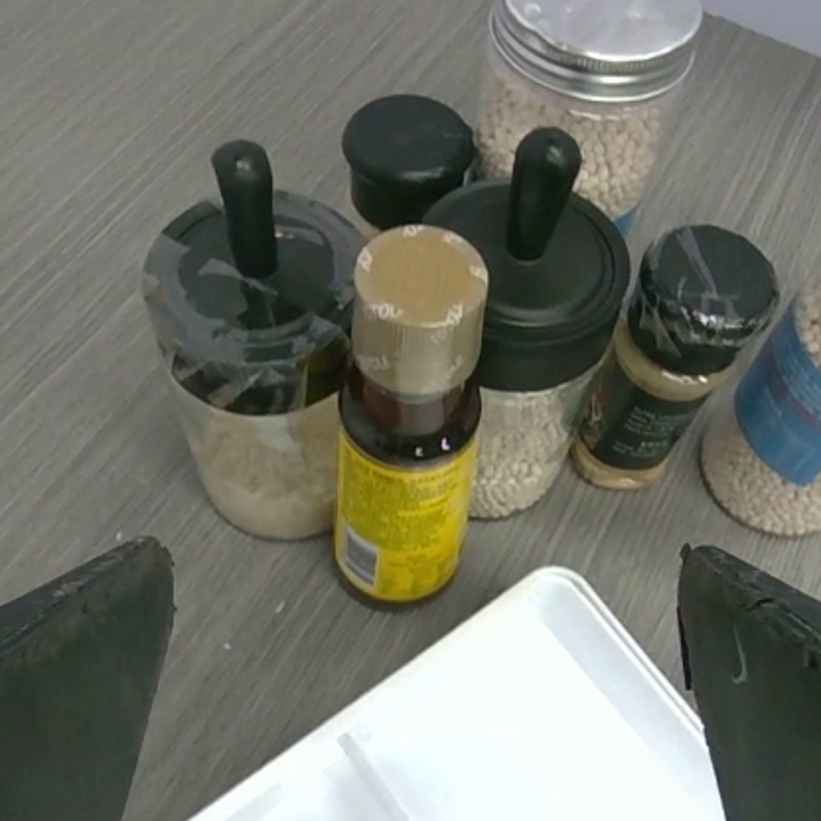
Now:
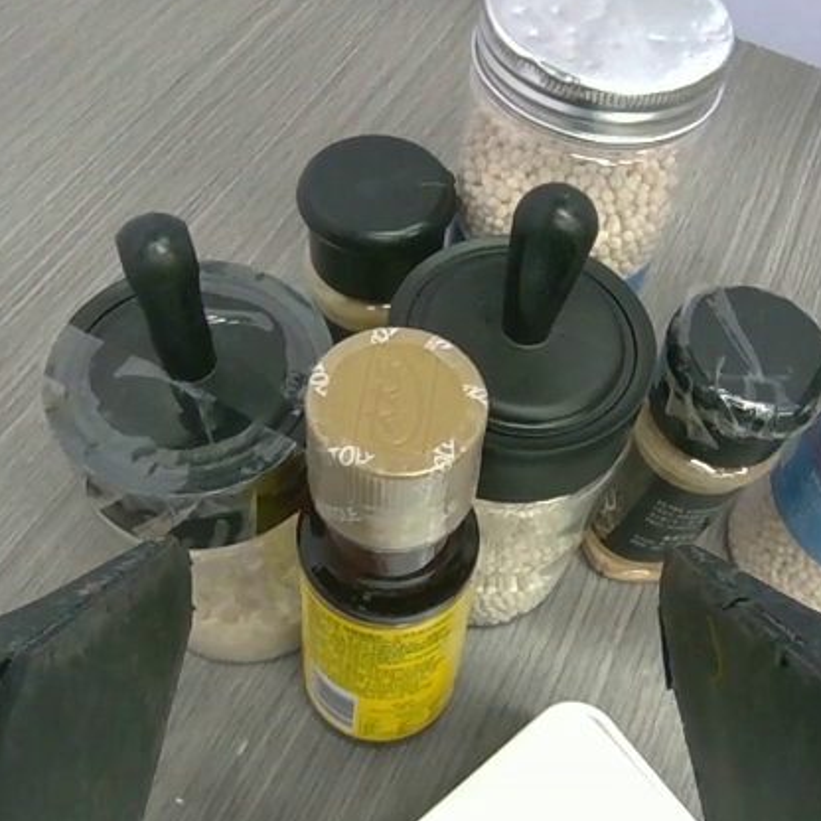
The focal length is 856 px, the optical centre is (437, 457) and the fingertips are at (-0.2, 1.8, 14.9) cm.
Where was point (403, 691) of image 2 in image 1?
[417, 543]
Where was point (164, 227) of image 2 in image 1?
[248, 151]
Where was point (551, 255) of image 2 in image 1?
[544, 183]
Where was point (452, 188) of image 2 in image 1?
[471, 140]
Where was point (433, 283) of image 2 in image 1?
[452, 211]
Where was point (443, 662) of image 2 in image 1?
[450, 518]
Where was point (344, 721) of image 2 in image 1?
[366, 579]
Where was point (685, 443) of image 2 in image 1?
[655, 353]
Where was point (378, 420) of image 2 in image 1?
[407, 288]
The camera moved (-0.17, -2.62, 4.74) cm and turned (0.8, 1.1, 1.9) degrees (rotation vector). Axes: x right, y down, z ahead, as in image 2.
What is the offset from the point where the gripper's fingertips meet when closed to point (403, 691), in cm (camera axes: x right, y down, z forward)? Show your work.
Same point in image 1: (417, 543)
Lens distortion: small
Corrected for the turn = (417, 543) rotated by (-0.8, -1.1, -1.9) degrees = (404, 556)
Parallax in y = 556 - 691 = -135 px
Pixels from centre = 556 - 457 = 99 px
Depth = (focal length * move down - pixels from centre * move ahead) / parallax = (856 * (-2.62) - 99 * 4.74) / (-135) = (-2242.72 - 469.26) / (-135) = -2711.98 / (-135) = 20.1 cm
Right of the camera = (x - centre x) * depth / focal length = (403 - 437) * 20.1 / 856 = -0.8 cm
Down from the camera = (y - centre y) * depth / focal length = (691 - 457) * 20.1 / 856 = 5.5 cm
From the fingertips = (right, down, depth) - fingertips = (-0.8, 5.5, 20.1) - (-0.2, 1.8, 14.9) = (-0.6, 3.7, 5.2) cm
Between the fingers? no
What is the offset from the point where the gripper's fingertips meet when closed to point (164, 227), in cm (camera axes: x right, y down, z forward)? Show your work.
Same point in image 1: (248, 151)
Lens distortion: small
Corrected for the turn = (248, 151) rotated by (-0.8, -1.1, -1.9) degrees = (222, 170)
Parallax in x = 222 - 164 = 58 px
Pixels from centre = 222 - 437 = -215 px
Depth = (focal length * move right - pixels from centre * move ahead) / parallax = (856 * (-0.17) - (-215) * 4.74) / 58 = (-145.52 - (-1019.1)) / 58 = 873.58 / 58 = 15.1 cm
Right of the camera = (x - centre x) * depth / focal length = (164 - 437) * 15.1 / 856 = -4.8 cm
Down from the camera = (y - centre y) * depth / focal length = (227 - 457) * 15.1 / 856 = -4.1 cm
From the fingertips = (right, down, depth) - fingertips = (-4.8, -4.1, 15.1) - (-0.2, 1.8, 14.9) = (-4.6, -5.9, 0.2) cm
Between the fingers? no
